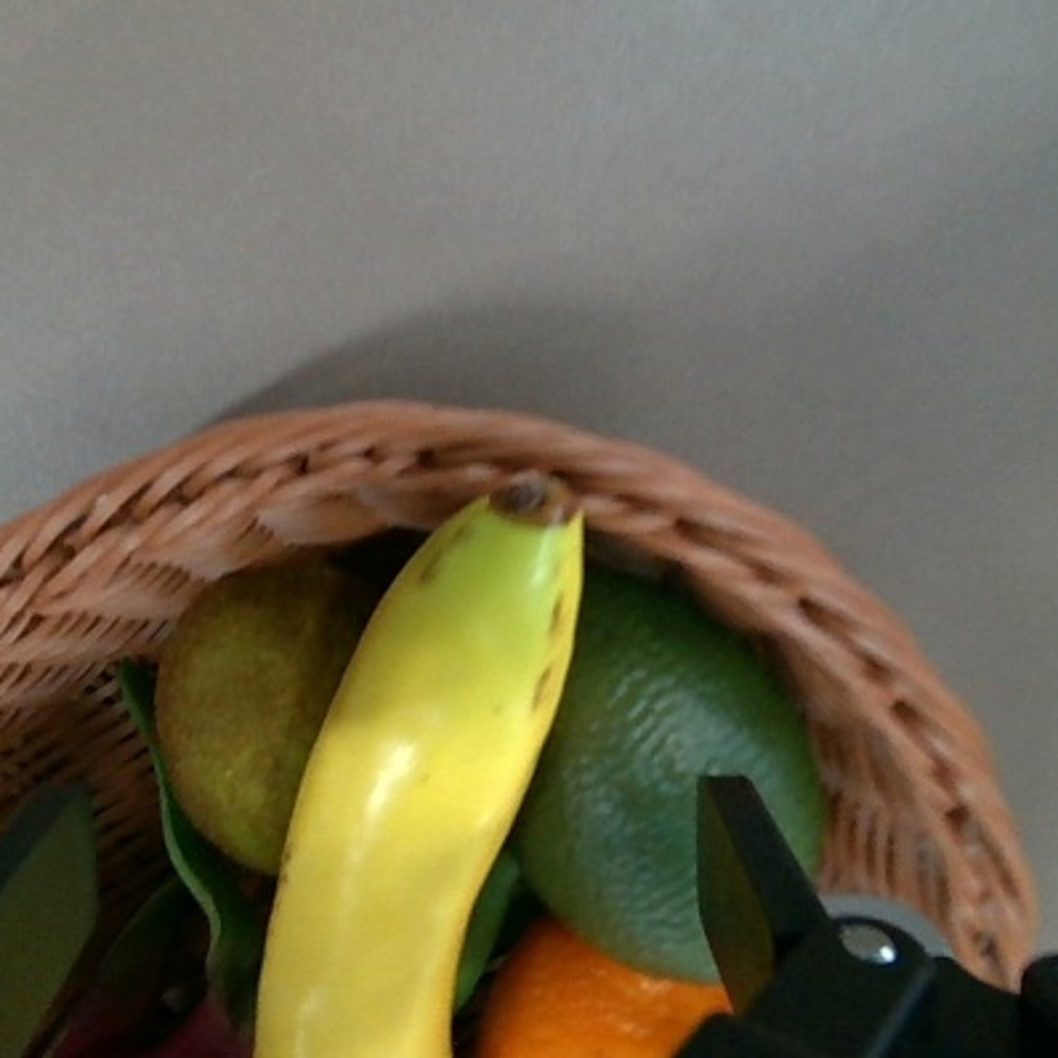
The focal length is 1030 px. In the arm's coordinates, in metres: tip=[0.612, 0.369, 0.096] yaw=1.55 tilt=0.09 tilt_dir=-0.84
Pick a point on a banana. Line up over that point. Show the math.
Banana: at (418, 798)
Spot straight below the gripper: (402, 771)
Gap right in the picture: about 0.003 m
Gap up in the picture: about -0.004 m
Picture right, in the arm's axes = (cos(yaw), sin(yaw)) = (cos(1.55), sin(1.55)) = (0.021, 1.000)
Picture up, in the arm's axes = (-sin(yaw), cos(yaw)) = (-1.000, 0.021)
Move = gap right * picture right + gap up * picture up = 0.003 * (0.021, 1.000) + (-0.004) * (-1.000, 0.021) = (0.004, 0.003) m
Target = tip + move = (0.612, 0.369) + (0.004, 0.003) = (0.616, 0.372) m
Length of the move = sqrt(0.004^2 + 0.003^2) = 0.005 m
Already lined up (within 0.02 m)? 0.005 < 0.02, so yes
